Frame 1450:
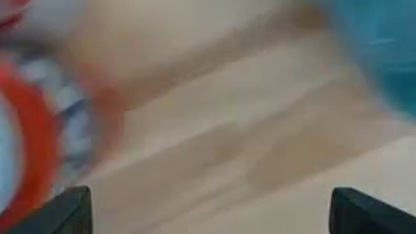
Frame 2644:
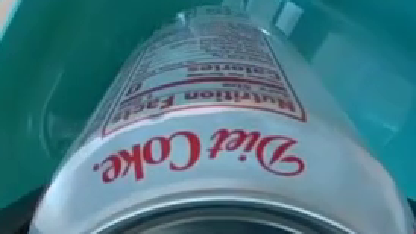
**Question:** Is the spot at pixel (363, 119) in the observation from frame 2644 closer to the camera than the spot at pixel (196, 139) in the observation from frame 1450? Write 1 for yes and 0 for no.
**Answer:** 1

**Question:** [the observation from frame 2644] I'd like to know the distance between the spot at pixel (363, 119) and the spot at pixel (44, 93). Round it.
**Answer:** 12 cm.

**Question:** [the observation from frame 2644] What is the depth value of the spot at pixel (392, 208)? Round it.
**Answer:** 7 cm.

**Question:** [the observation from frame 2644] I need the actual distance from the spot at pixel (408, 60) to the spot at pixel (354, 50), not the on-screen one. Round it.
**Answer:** 2 cm.

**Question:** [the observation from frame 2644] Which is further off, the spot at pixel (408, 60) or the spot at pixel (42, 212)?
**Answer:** The spot at pixel (408, 60).

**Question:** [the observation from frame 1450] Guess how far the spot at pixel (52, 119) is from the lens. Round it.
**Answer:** 16 cm.

